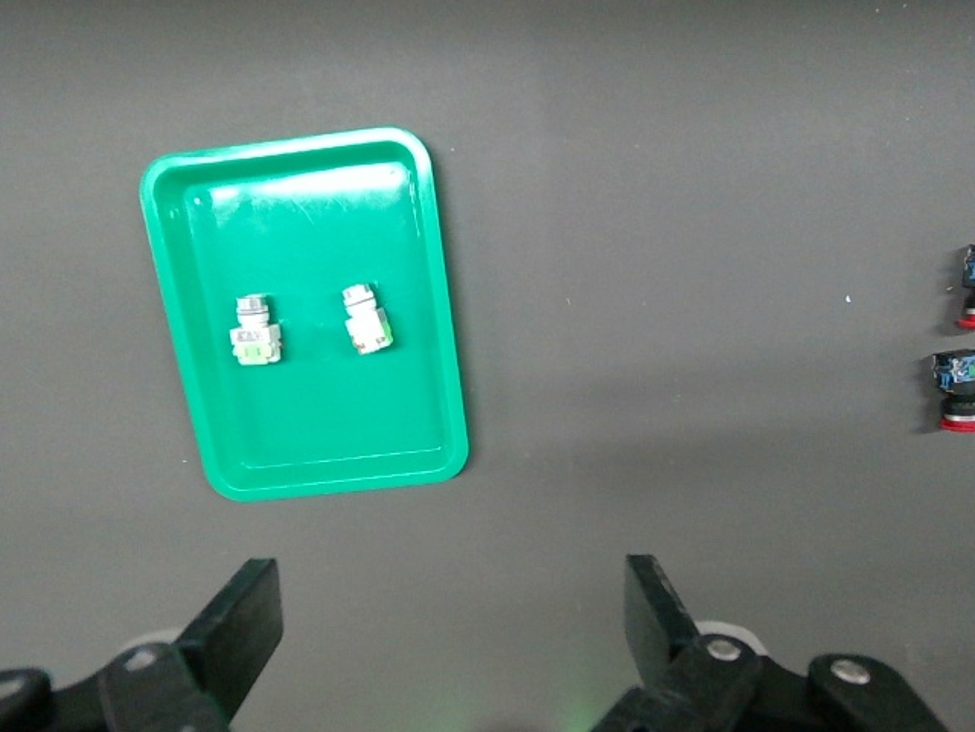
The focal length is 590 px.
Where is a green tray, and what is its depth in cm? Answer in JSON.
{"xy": [302, 220], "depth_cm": 55.3}
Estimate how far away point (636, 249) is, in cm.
55.6
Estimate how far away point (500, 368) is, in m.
0.585
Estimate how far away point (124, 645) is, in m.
0.667
